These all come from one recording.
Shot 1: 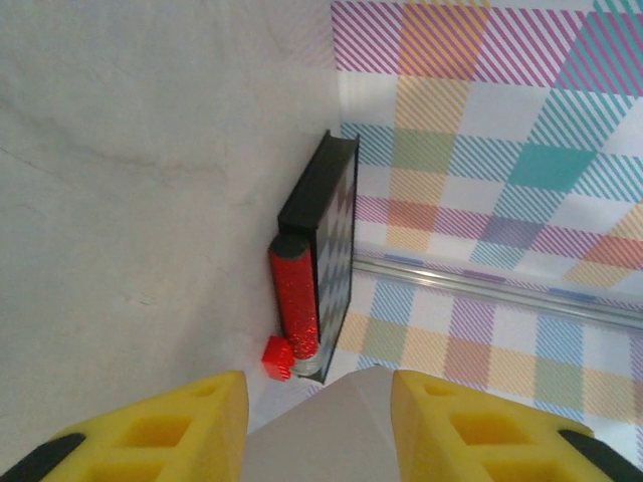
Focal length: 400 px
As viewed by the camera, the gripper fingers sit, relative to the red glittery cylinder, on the right.
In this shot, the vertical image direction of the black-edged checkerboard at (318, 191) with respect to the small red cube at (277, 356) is up.
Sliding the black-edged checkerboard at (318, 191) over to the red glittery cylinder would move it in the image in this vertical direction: down.
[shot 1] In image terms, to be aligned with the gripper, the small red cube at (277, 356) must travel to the right.
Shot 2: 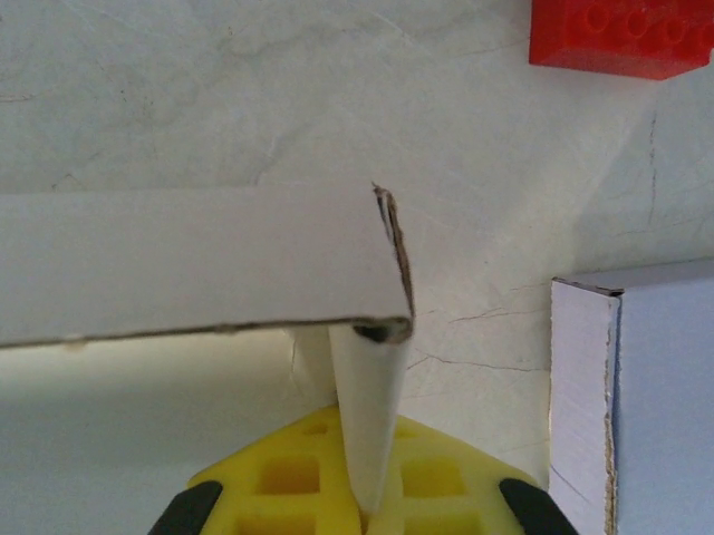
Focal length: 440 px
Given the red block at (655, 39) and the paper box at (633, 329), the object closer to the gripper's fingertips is the paper box.
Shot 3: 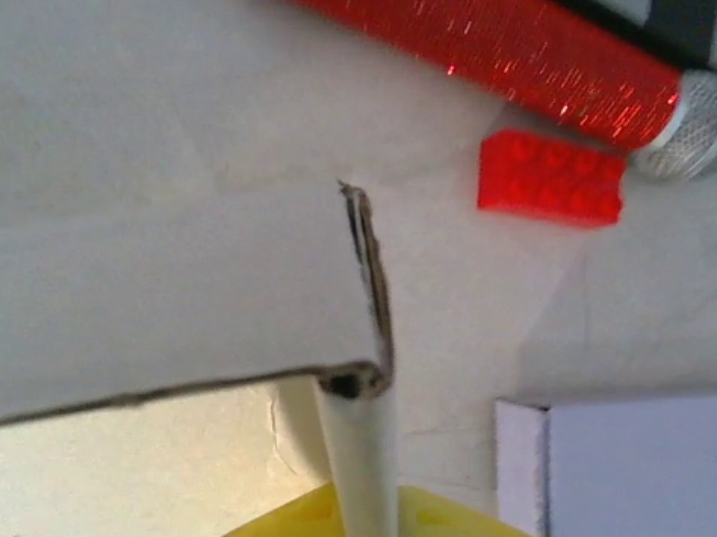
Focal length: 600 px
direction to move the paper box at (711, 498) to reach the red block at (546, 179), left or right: left
